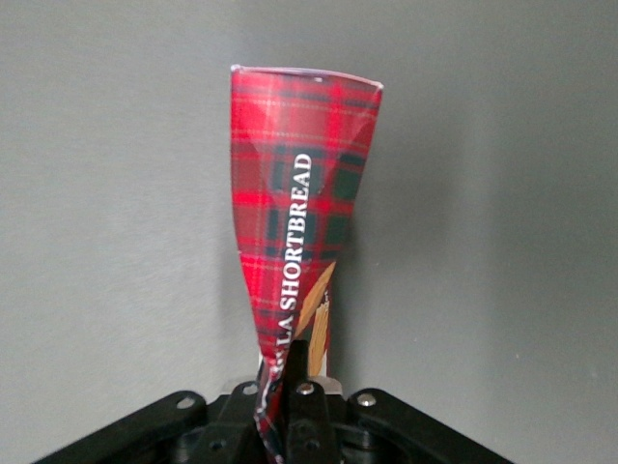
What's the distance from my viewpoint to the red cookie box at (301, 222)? 10.6 centimetres
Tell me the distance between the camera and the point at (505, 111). 23.1 centimetres
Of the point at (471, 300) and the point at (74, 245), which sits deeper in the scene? the point at (471, 300)
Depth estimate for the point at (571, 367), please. 25.7 centimetres
